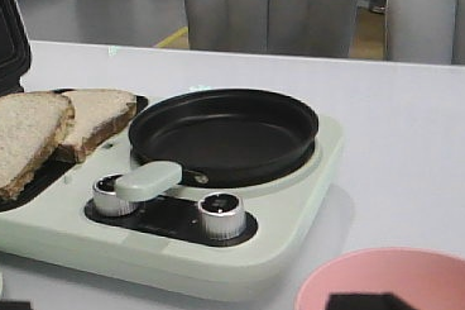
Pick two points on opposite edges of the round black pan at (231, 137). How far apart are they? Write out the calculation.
True size ≈ 15.7 cm
Edges: (129, 137), (314, 137)
Size in the image = 314 − 129 = 185 px
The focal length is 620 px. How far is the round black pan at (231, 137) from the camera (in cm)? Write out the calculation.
Depth = focal length × true size / size in the image = 620 × 15.7 / 185 = 52.6 cm
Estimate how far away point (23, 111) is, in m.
0.57
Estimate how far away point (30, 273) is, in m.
0.50
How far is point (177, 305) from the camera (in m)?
0.45
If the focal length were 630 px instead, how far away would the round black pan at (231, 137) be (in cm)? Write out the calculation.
Depth = focal length × true size / size in the image = 630 × 15.7 / 185 = 53.5 cm
